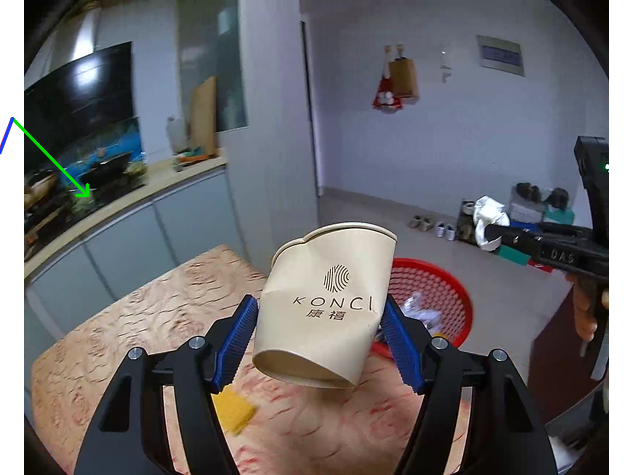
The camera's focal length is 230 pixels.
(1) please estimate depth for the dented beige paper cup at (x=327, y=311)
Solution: The depth is 0.3 feet.
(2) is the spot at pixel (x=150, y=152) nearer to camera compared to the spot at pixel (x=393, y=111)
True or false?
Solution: true
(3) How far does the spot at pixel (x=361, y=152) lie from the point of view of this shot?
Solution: It's about 6.6 feet away.
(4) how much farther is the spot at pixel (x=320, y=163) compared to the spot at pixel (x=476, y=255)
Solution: Something like 3.3 feet.
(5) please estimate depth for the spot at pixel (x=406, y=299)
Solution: About 1.4 feet from the camera.
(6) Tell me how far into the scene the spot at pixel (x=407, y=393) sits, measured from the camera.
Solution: Depth: 0.6 feet.
